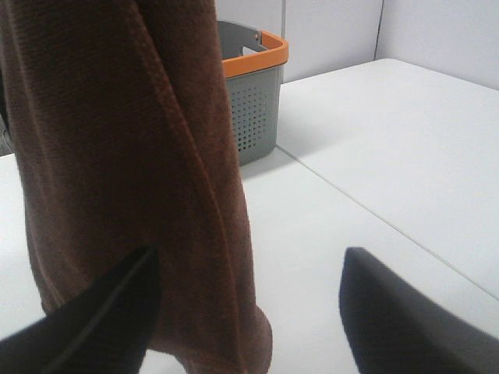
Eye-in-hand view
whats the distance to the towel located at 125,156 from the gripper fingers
roughly 2.0 inches
